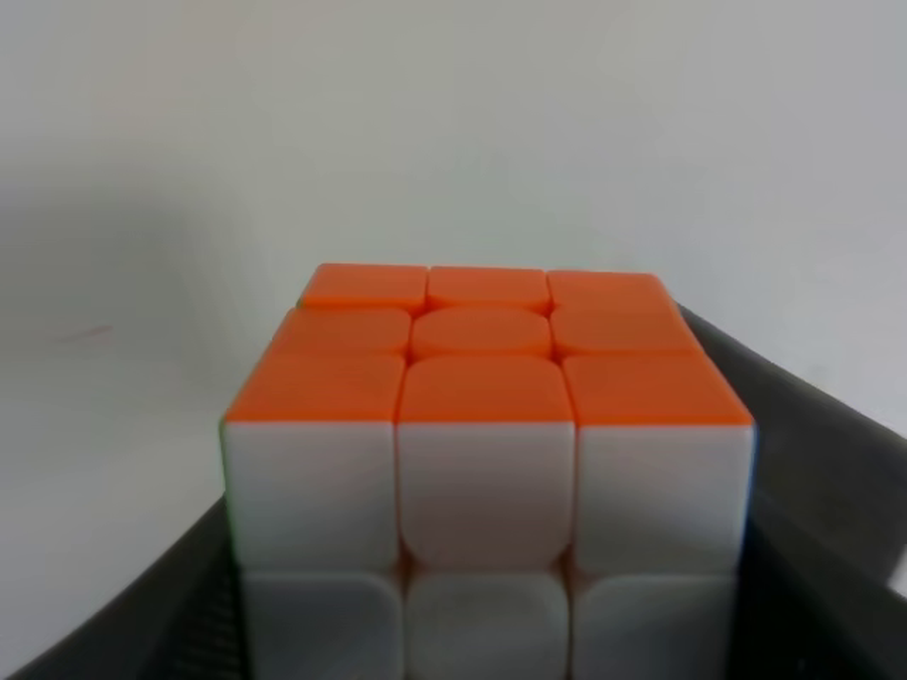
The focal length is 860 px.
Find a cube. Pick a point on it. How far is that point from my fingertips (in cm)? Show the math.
Where the fingertips would meet: at (484, 542), depth ≈ 12.0 cm
Cube: at (486, 421), depth ≈ 8.2 cm
Forward = object depth - fingertip depth = 8.2 - 12.0 = -3.8 cm
Right of the fingertips ≈ -0.1 cm
Down from the fingertips ≈ -2.0 cm
Straight-line distance = √(forward² + right² + down²) = √((-3.8)² + (-0.1)² + (-2.0)²) = 4.3 cm
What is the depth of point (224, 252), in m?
0.240
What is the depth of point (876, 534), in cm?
26.3
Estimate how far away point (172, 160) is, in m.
0.236
